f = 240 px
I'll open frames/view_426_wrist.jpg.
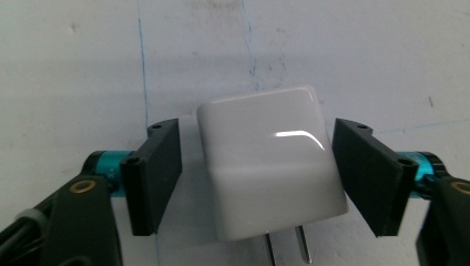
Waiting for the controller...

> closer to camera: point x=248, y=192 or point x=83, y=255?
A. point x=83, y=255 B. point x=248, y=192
A. point x=83, y=255
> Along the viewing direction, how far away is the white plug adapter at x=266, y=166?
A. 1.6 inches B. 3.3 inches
B. 3.3 inches
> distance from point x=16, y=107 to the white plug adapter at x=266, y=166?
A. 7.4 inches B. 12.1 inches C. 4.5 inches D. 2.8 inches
C. 4.5 inches
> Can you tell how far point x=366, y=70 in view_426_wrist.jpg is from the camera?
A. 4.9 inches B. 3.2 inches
A. 4.9 inches
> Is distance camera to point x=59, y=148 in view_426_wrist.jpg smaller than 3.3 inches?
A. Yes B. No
B. No
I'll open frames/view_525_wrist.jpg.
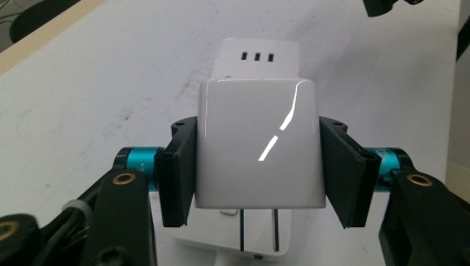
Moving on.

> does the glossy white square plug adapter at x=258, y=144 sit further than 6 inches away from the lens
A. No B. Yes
A. No
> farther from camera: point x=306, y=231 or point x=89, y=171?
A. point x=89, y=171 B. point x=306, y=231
A. point x=89, y=171
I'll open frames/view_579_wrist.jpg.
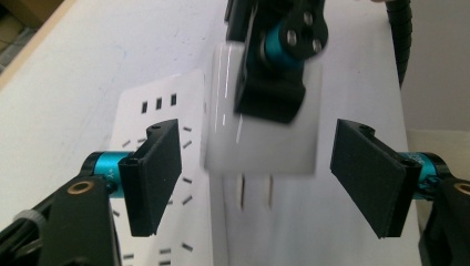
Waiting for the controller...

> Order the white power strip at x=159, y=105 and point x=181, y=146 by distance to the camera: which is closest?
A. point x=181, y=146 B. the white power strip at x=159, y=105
A. point x=181, y=146
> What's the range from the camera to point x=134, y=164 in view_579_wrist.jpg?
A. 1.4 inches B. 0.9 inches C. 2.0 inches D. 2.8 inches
D. 2.8 inches
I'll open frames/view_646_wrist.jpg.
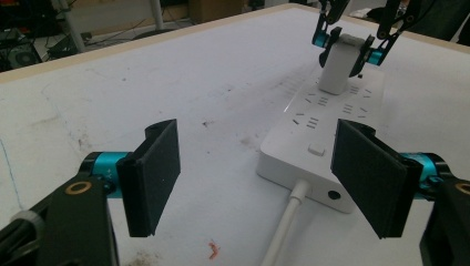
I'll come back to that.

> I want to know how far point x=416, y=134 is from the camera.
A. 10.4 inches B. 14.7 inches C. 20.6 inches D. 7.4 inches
A. 10.4 inches
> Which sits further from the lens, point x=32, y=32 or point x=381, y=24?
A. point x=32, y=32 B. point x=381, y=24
A. point x=32, y=32
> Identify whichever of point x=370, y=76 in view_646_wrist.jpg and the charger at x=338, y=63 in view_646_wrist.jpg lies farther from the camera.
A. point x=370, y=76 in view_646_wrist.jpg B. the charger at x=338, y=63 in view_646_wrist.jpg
A. point x=370, y=76 in view_646_wrist.jpg
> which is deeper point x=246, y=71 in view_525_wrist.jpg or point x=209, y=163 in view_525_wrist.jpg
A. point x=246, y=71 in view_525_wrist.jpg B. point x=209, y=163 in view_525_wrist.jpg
A. point x=246, y=71 in view_525_wrist.jpg
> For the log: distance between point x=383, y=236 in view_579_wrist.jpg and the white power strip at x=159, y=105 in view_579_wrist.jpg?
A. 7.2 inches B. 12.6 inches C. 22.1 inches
A. 7.2 inches
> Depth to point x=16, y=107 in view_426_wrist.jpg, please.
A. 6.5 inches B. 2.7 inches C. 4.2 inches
C. 4.2 inches
